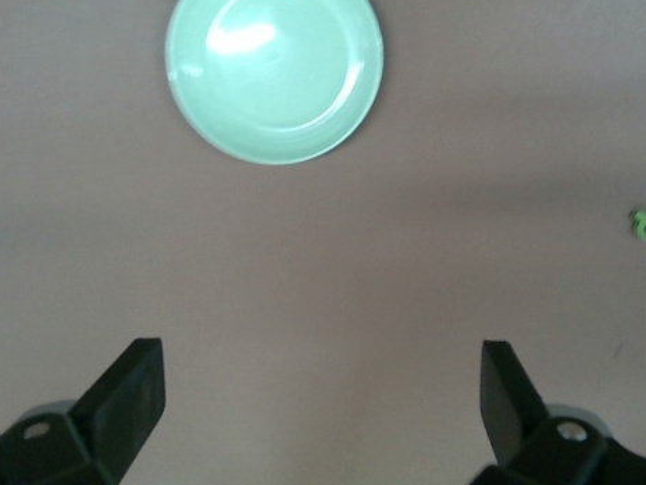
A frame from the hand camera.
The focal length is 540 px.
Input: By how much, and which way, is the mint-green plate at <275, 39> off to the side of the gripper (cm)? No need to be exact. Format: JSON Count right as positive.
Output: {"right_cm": -7}
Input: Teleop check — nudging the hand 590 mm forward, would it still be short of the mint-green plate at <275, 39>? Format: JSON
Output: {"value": false}
